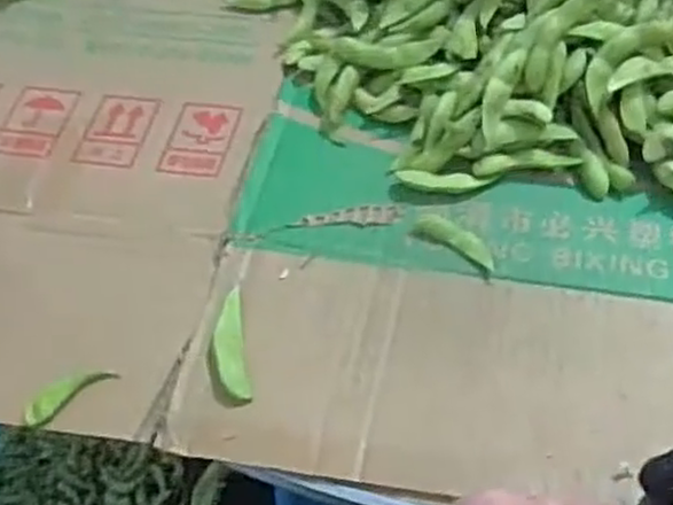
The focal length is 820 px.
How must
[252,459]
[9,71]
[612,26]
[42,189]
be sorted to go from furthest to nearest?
[9,71] → [42,189] → [612,26] → [252,459]

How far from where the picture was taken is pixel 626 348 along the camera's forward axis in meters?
0.40

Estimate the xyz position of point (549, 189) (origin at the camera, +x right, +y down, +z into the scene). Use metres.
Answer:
(0.121, -0.035, 0.453)

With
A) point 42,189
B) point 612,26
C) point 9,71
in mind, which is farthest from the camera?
point 9,71

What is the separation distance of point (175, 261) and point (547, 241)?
0.20 m

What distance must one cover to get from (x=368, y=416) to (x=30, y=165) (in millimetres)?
251

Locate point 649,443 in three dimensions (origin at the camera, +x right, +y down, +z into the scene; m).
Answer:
(0.146, 0.089, 0.368)

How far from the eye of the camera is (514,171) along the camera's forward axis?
45.5 centimetres

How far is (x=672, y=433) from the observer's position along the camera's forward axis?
0.37 metres

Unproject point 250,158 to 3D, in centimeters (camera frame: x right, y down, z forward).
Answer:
(-4.9, -5.5, 49.2)

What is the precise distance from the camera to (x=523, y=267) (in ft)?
1.41

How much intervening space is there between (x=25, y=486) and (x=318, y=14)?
0.88 meters

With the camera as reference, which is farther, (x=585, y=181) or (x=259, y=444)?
(x=585, y=181)

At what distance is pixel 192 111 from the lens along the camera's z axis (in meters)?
0.52

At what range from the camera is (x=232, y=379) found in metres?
0.41

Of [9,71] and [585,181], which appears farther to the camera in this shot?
[9,71]

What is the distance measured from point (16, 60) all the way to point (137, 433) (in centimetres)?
28.1

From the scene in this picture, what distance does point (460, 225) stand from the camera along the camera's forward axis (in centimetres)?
45.0

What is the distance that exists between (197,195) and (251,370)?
0.12m

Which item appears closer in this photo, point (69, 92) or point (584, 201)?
point (584, 201)

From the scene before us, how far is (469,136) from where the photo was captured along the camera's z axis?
45.1 centimetres

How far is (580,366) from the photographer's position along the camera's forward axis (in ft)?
1.30

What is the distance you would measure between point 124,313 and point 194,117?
0.443 ft
